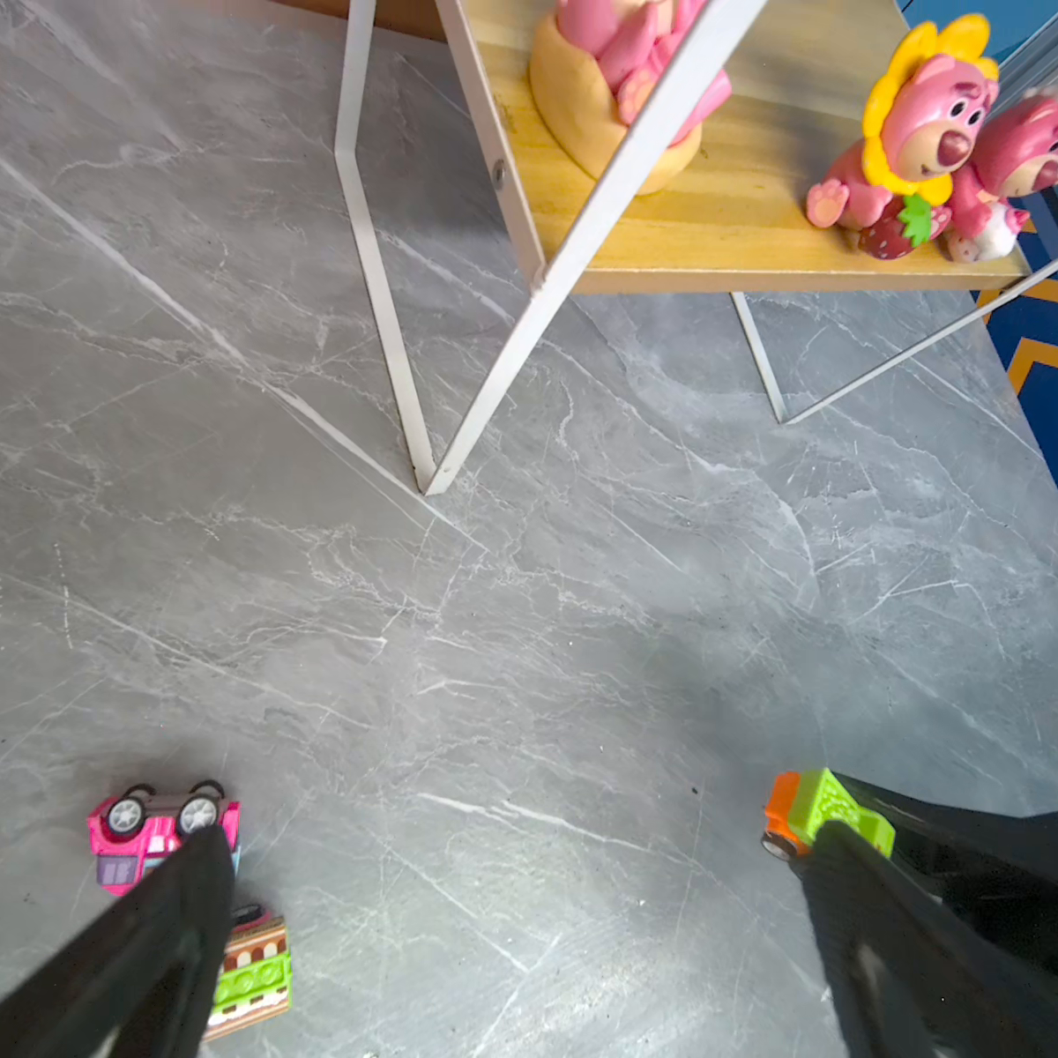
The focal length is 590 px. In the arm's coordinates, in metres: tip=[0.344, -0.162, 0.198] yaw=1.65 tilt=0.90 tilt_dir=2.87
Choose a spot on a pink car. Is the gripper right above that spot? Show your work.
Pink car: at (137, 824)
Going straight down, the gripper lands at: (345, 798)
Error right in the image ≈ -0.072 m
Error up in the image ≈ -0.005 m
Image right, in the arm's axes = (cos(yaw), sin(yaw)) = (cos(1.65), sin(1.65)) = (-0.079, 0.997)
Image up, in the arm's axes = (-sin(yaw), cos(yaw)) = (-0.997, -0.079)
Move = error right × image right + error up × image up = -0.072 × (-0.079, 0.997) + (-0.005) × (-0.997, -0.079) = (0.011, -0.071) m
New position = tip + move = (0.344, -0.162) + (0.011, -0.071) = (0.355, -0.233) m
Length of the move = √(0.011² + (-0.071)²) = 0.072 m
Lined up (within 0.02 m)? 0.072 ≥ 0.02, so no
